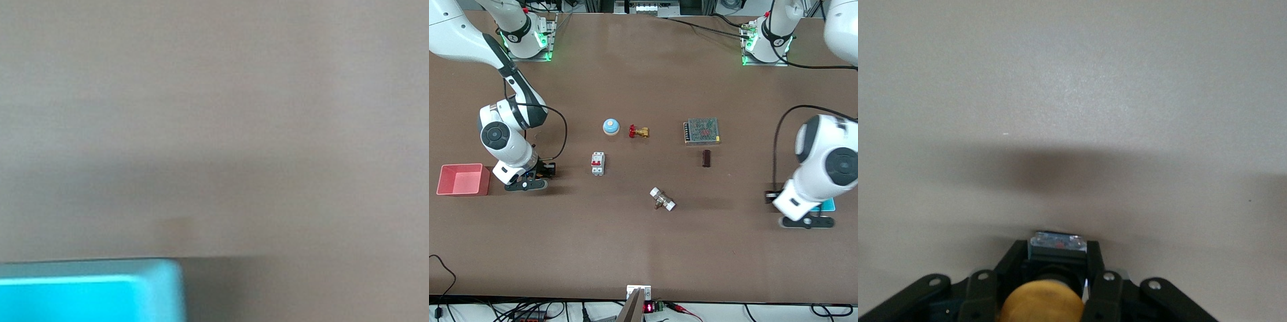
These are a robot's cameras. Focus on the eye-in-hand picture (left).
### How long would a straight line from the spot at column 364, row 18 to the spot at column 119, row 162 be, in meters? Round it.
Looks like 0.18 m.

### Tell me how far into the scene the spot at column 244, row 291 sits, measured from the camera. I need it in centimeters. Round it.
Approximately 34 cm.

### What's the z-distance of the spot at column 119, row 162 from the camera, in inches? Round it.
It's 14 in away.

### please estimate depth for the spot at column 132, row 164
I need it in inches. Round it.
Looks like 14 in.

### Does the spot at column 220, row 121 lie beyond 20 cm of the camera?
Yes

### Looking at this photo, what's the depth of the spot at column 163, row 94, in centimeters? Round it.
About 35 cm from the camera.

